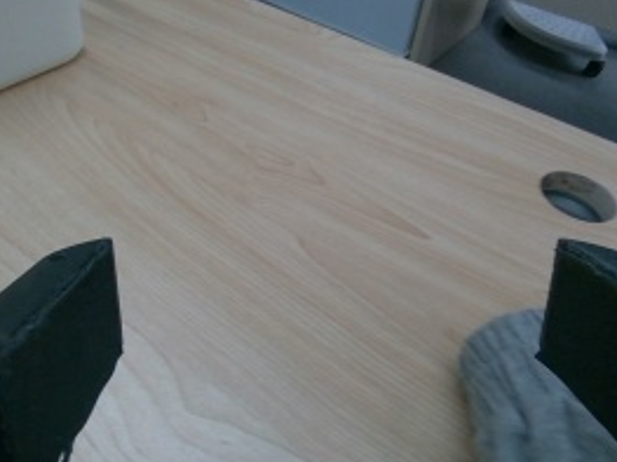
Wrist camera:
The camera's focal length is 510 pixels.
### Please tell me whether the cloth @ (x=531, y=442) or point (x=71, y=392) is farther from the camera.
cloth @ (x=531, y=442)

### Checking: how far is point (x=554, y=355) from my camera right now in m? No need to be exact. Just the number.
0.10

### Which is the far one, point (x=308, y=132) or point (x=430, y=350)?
point (x=308, y=132)

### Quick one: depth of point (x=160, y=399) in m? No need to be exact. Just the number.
0.21

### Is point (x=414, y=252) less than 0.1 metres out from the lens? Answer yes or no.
No.

